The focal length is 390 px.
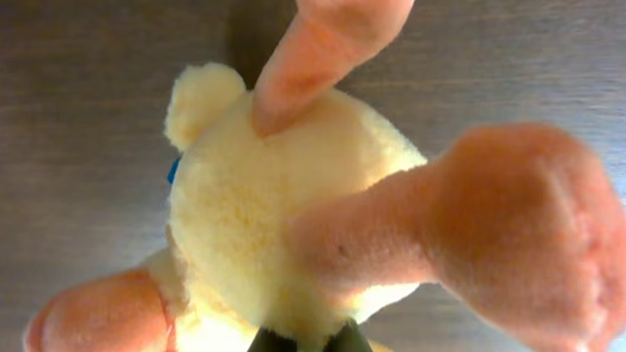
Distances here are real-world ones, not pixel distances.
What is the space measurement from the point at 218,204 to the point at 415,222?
45mm

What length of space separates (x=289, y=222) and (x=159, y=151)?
0.11 metres

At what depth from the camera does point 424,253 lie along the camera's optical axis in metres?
0.07

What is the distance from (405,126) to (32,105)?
0.16m

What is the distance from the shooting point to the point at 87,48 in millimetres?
158

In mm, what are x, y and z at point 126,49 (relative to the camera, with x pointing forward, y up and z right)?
(156, 51, -75)

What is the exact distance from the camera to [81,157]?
0.18 metres

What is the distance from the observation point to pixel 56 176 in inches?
7.29

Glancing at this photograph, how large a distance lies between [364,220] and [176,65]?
0.386 ft

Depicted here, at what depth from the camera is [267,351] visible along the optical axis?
0.06m

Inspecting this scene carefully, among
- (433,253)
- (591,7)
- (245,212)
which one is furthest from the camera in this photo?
(591,7)

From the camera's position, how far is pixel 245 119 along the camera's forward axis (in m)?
0.09

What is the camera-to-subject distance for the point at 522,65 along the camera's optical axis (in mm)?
141

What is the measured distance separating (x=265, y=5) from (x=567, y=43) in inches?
4.31

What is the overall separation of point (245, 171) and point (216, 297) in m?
0.03

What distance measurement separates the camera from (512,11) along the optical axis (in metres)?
0.13

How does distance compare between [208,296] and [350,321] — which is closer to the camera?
[350,321]

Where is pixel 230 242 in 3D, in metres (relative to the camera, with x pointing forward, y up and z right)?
(0.088, -0.015, -0.019)

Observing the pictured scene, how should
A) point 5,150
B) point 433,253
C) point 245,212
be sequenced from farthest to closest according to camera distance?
point 5,150 > point 245,212 > point 433,253

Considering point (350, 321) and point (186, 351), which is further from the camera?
point (186, 351)

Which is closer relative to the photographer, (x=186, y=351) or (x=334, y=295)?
(x=334, y=295)

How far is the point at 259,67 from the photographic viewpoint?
150mm

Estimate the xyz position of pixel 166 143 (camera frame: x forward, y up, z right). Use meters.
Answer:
(0.171, 0.014, -0.064)
